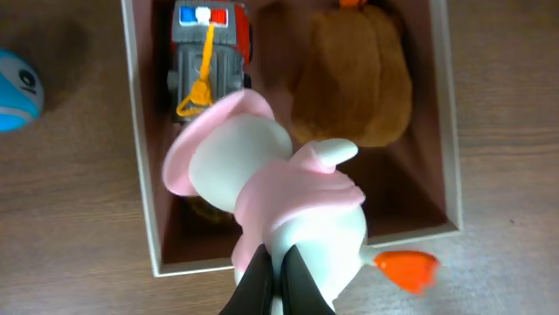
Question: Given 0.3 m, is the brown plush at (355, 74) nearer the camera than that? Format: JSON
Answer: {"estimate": true}

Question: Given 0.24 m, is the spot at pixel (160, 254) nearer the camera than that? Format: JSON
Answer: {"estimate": true}

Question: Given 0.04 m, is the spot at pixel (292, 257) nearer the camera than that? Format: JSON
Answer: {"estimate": false}

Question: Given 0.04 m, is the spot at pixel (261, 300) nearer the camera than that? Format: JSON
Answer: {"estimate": false}

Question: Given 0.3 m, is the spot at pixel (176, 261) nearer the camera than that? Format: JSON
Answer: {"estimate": true}

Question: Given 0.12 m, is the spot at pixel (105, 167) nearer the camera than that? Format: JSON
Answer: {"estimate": false}

